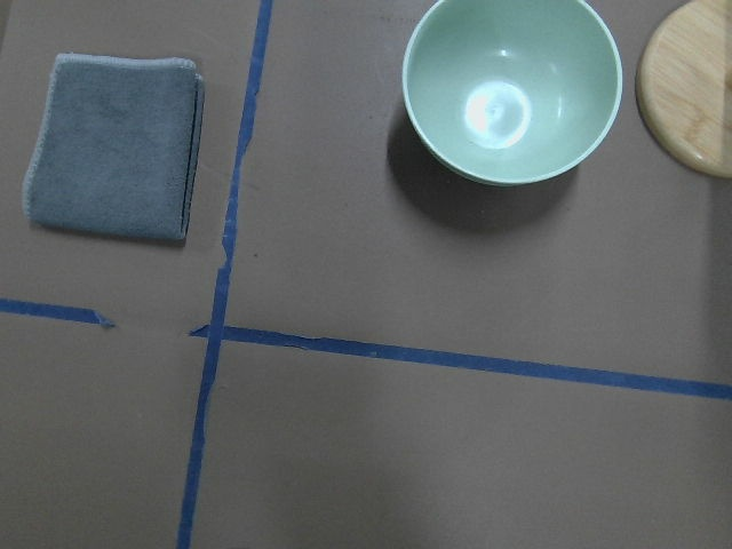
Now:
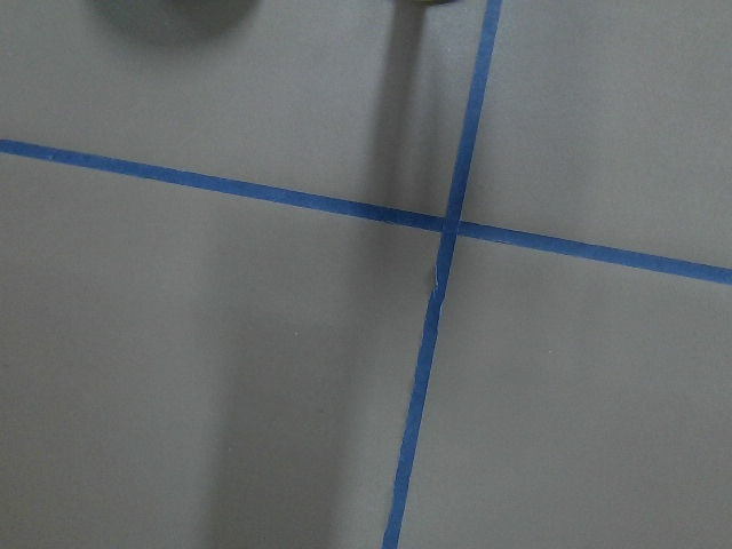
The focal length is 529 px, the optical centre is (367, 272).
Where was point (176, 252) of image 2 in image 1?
[519, 444]
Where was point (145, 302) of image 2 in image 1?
[493, 499]
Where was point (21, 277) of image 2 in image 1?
[356, 481]
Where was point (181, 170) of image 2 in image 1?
[515, 360]
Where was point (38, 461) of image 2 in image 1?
out of view
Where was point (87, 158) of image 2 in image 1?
[415, 353]
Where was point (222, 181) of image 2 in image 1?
[558, 369]
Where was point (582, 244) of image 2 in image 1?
out of view
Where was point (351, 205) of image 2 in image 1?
[694, 385]
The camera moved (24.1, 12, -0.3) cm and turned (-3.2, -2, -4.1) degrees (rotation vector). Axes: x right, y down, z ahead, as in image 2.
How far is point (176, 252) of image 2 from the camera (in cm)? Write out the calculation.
Same point in image 1: (519, 444)
Lens distortion: small
Without the rotation = (519, 444) rotated by (3.2, 2, 4.1) degrees = (525, 424)
Shift in x = 525 - 176 = 349 px
Pixels from centre = 525 - 367 = 158 px
Depth = (focal length · move right - pixels from centre · move ahead) / shift = (529 · 24.1 - 158 · (-0.3)) / 349 = (12748.9 - (-47.4)) / 349 = 12796.3 / 349 = 36.7 cm
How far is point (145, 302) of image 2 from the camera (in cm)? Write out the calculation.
Same point in image 1: (493, 499)
Lens distortion: small
Without the rotation = (493, 499) rotated by (3.2, 2, 4.1) degrees = (494, 475)
Shift in x = 494 - 145 = 349 px
Pixels from centre = 494 - 367 = 127 px
Depth = (focal length · move right - pixels from centre · move ahead) / shift = (529 · 24.1 - 127 · (-0.3)) / 349 = (12748.9 - (-38.1)) / 349 = 12787 / 349 = 36.6 cm
